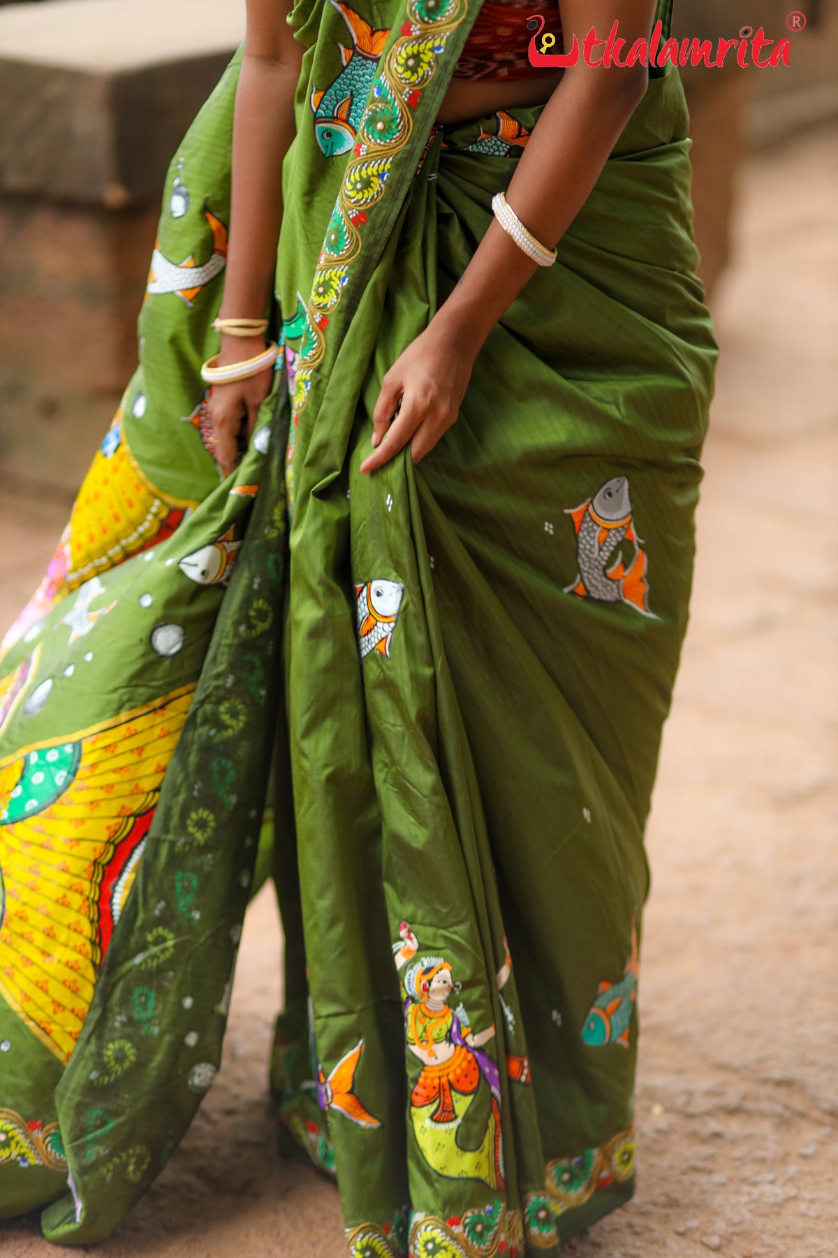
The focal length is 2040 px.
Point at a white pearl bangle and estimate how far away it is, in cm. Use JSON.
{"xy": [239, 367], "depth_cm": 177.4}
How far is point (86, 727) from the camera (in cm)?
177.6
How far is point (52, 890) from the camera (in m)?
1.770
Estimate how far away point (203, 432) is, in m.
1.830
